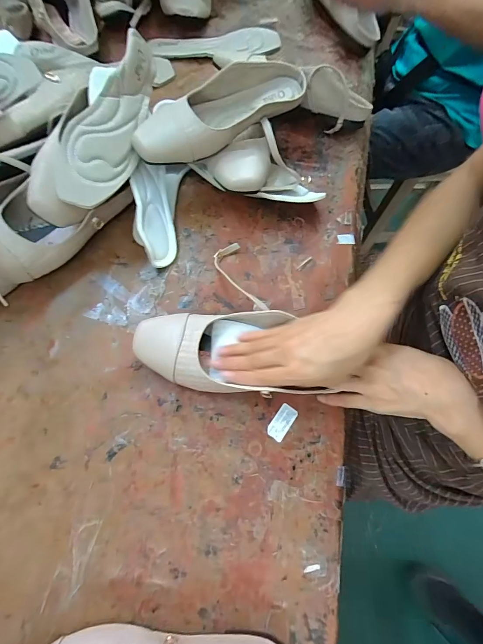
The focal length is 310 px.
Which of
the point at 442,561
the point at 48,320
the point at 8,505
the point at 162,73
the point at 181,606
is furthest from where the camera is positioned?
the point at 442,561

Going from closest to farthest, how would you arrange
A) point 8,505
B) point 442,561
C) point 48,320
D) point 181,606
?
1. point 181,606
2. point 8,505
3. point 48,320
4. point 442,561

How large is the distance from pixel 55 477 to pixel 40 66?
61.6cm

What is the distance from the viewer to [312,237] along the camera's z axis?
44.7 cm

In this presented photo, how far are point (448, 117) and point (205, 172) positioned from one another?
1.662 ft

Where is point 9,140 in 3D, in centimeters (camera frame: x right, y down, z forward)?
(-28.5, -22.2, 38.2)

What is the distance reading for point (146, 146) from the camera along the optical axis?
383 millimetres

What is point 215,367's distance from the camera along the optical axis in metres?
0.342

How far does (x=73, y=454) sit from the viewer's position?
343 mm

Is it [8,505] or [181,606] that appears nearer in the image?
[181,606]

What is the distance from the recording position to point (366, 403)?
1.052 ft

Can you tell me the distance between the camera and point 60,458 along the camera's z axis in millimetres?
342

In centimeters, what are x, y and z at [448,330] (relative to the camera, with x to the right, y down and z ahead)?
(20.1, 0.8, 30.3)

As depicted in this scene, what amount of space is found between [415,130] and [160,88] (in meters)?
0.498

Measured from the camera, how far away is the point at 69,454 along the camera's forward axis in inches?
13.51

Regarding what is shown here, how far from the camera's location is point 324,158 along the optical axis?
1.640 feet

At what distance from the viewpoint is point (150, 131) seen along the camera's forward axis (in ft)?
1.267

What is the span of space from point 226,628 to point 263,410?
0.200m

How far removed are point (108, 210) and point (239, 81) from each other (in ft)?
0.830

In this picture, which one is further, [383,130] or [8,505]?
[383,130]

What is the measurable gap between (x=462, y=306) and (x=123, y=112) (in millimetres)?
448

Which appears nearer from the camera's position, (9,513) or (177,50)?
(9,513)

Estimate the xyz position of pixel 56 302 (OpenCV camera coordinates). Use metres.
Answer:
(-0.243, -0.025, 0.408)
